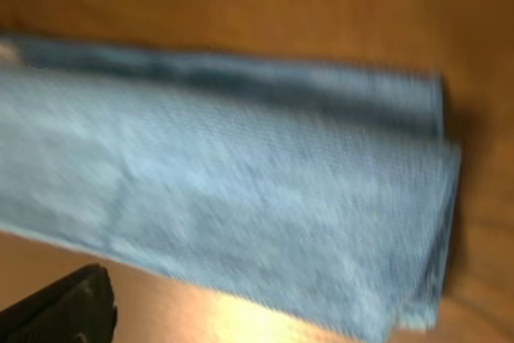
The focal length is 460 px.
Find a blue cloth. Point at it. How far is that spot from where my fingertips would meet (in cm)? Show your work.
Where the fingertips would meet: pixel (316, 298), depth ≈ 9.5 cm
Blue cloth: pixel (247, 175), depth ≈ 19.9 cm
Ahead = object depth - fingertip depth = 19.9 - 9.5 = 10.4 cm
Right of the fingertips ≈ -3.0 cm
Down from the fingertips ≈ -1.6 cm
Total distance = sqrt(ahead^2 + right^2 + down^2) = sqrt(10.4^2 + (-3.0)^2 + (-1.6)^2) = 10.9 cm
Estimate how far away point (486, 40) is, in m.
0.20
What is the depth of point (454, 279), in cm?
20.5
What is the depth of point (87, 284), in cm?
8.6
